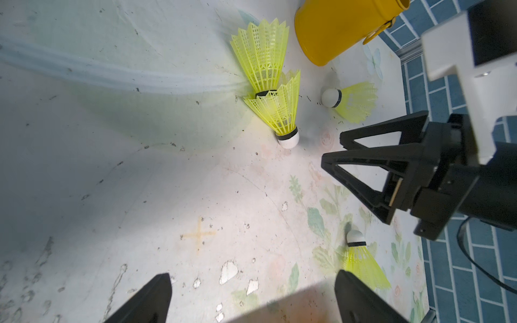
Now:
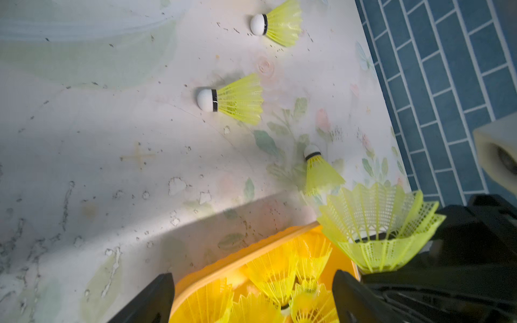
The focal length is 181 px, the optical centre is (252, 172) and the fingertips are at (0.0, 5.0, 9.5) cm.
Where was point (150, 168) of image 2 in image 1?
[207, 249]
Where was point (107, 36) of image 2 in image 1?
[196, 92]
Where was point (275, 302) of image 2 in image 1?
out of view
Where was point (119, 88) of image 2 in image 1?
[195, 151]
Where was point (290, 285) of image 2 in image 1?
out of view
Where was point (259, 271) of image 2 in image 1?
out of view
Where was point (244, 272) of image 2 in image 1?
out of view
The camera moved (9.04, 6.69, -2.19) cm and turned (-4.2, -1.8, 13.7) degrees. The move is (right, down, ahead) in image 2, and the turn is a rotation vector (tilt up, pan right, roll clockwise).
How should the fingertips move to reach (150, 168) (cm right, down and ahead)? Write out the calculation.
Match in image 1: (207, 249)
Lens distortion: small
Corrected for the turn = (207, 249) rotated by (4.2, 1.8, -13.7) degrees = (231, 241)
Shift in x = 231 - 150 = 81 px
Pixels from centre = 231 - 252 = -21 px
Depth = (focal length * move right - pixels from centre * move ahead) / shift = (181 * 9.04 - (-21) * (-2.19)) / 81 = (1636.24 - 45.99) / 81 = 1590.25 / 81 = 19.6 cm
Right of the camera = (x - centre x) * depth / focal length = (150 - 252) * 19.6 / 181 = -11.0 cm
Down from the camera = (y - centre y) * depth / focal length = (168 - 172) * 19.6 / 181 = -0.4 cm
Offset = (right, down, depth) - fingertips = (-11.0, -0.4, 19.6) - (0.0, 5.0, 9.5) = (-11.0, -5.4, 10.1) cm
Between the fingers? no
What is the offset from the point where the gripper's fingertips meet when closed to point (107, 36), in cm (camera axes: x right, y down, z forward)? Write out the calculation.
Match in image 1: (196, 92)
Lens distortion: small
Corrected for the turn = (196, 92) rotated by (4.2, 1.8, -13.7) degrees = (181, 92)
Shift in x = 181 - 107 = 74 px
Pixels from centre = 181 - 252 = -71 px
Depth = (focal length * move right - pixels from centre * move ahead) / shift = (181 * 9.04 - (-71) * (-2.19)) / 74 = (1636.24 - 155.49) / 74 = 1480.75 / 74 = 20.0 cm
Right of the camera ≈ -16.0 cm
Down from the camera ≈ -14.1 cm
Offset = (right, down, depth) - fingertips = (-16.0, -14.1, 20.0) - (0.0, 5.0, 9.5) = (-16.0, -19.1, 10.5) cm
Between the fingers? no
